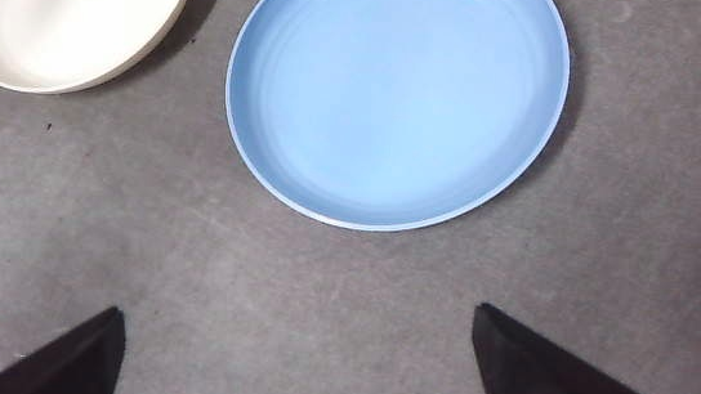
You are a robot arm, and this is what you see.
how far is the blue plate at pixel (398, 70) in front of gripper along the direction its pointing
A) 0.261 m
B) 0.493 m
A) 0.261 m
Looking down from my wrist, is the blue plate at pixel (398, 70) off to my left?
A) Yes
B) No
B) No
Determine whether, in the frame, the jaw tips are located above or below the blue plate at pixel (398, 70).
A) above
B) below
B) below
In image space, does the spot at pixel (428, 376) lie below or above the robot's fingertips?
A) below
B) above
A) below
